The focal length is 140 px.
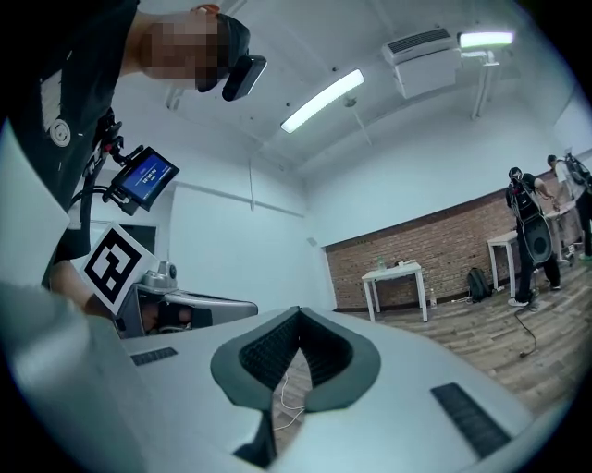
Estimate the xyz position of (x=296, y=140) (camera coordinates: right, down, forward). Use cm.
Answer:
(-3.6, -185.9, 231.2)

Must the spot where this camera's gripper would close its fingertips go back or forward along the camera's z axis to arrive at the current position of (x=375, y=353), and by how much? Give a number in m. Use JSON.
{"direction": "back", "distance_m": 0.059}

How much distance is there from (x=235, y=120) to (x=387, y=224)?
9.940 feet

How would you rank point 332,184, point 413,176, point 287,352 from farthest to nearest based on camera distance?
point 332,184
point 413,176
point 287,352

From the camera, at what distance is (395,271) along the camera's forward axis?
1714mm

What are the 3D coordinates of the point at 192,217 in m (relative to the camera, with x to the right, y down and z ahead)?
(-1.176, -0.250, 1.342)

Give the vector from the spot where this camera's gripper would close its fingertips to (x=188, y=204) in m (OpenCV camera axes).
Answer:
(-1.235, -0.452, 1.216)

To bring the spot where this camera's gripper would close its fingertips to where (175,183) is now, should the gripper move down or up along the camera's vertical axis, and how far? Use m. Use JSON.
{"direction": "up", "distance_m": 0.701}

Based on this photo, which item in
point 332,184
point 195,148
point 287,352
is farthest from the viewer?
point 332,184

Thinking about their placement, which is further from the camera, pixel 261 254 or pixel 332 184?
pixel 332 184

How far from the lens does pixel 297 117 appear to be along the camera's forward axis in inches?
57.82

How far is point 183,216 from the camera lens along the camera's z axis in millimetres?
1262

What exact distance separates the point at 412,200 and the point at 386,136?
4.469 ft

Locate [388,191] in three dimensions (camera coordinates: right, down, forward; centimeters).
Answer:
(154.1, -82.3, 208.3)

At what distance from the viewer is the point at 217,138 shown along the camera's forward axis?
5.723 feet

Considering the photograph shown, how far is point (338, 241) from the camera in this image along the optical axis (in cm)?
266.8

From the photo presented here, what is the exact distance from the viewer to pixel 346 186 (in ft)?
8.466

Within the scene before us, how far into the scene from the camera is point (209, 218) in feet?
4.887

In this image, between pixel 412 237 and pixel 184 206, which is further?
pixel 412 237

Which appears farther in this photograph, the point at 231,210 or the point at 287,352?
the point at 231,210

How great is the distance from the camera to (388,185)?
81.81 inches

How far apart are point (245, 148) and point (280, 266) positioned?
2.136 m

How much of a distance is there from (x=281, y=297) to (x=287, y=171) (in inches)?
98.98

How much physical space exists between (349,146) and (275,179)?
160.6 cm

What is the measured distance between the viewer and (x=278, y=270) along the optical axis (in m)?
2.088

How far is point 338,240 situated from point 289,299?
142.3 cm

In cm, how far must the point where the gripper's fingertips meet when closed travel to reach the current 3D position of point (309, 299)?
253.9
